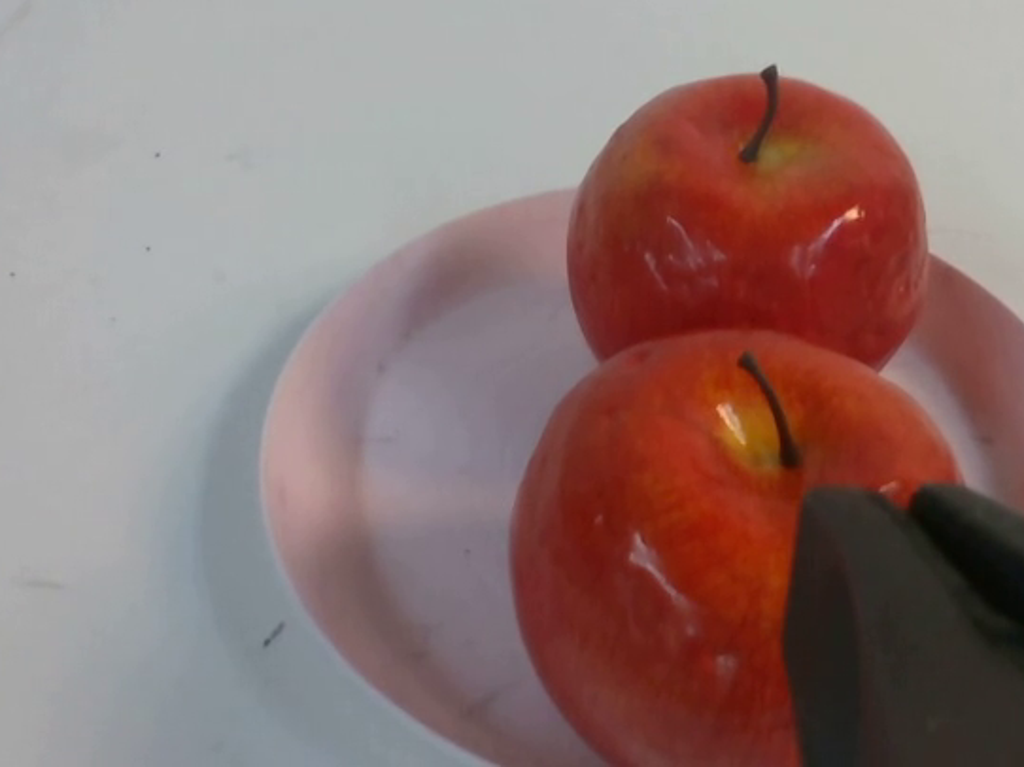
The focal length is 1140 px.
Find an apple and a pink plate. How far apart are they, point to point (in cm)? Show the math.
Apple: at (750, 201), depth ≈ 22.7 cm
Pink plate: at (420, 390), depth ≈ 29.9 cm
Offset in the image plane ≈ 7.9 cm
Depth offset = 29.9 − 22.7 = 7.2 cm
Total distance = √(offset in the image plane² + depth offset²) = √(7.9² + 7.2²) = 10.7 cm
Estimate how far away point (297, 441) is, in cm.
27.3
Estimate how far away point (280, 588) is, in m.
0.258
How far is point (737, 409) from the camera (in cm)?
18.8
